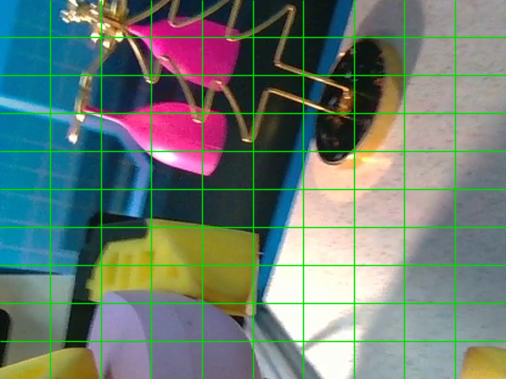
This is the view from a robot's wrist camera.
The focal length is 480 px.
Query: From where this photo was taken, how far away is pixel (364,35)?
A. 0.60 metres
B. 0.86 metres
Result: A
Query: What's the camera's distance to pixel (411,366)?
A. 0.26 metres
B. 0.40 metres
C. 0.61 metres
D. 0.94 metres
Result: B
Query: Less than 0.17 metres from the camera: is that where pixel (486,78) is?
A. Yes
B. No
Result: B
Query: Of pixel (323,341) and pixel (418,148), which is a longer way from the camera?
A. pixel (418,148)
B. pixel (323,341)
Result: B
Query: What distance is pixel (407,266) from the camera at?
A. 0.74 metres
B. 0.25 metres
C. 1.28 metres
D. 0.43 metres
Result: D
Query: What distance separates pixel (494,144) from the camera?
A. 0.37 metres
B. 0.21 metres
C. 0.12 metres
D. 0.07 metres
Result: A
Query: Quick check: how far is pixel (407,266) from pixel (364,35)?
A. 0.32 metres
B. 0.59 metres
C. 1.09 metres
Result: A
